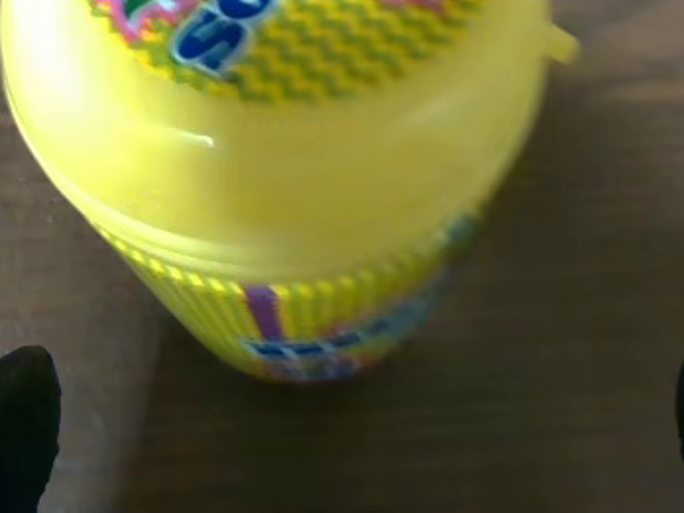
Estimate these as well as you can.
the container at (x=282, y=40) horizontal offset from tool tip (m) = left: 0.006
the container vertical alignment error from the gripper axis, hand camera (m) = up: 0.058
